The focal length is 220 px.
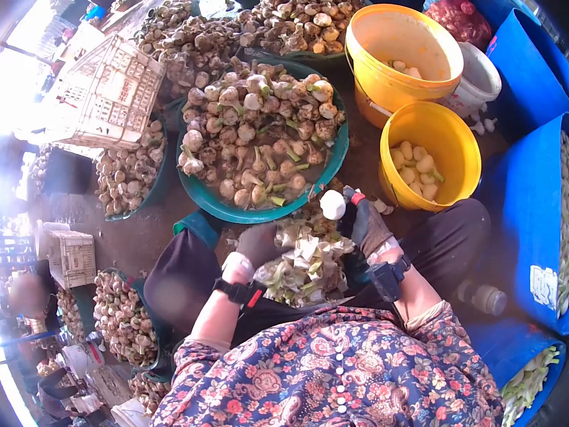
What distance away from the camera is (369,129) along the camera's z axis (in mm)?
677

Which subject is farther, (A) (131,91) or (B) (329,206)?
(A) (131,91)

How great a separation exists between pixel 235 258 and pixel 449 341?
1.240 feet

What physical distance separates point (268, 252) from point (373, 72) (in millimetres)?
450

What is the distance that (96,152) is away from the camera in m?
1.194

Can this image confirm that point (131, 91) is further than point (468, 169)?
Yes

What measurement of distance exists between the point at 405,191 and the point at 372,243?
0.163 metres

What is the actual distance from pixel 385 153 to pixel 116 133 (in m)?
0.765

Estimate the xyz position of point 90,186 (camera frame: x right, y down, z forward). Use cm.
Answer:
(-139.3, -21.0, 110.8)

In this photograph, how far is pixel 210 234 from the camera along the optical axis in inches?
24.25

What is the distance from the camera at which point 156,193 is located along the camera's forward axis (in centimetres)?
90.3

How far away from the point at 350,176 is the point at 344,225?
327mm

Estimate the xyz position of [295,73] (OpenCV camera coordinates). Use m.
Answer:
(0.037, -0.430, 0.575)

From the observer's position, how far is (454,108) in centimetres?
55.3

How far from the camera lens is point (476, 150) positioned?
368 millimetres

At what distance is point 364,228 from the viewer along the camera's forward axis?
1.214 feet

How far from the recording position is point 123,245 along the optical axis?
1.002 m

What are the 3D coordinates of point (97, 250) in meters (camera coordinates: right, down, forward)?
(-1.293, 0.245, 1.097)

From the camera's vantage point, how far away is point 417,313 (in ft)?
0.967

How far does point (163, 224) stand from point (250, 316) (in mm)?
659
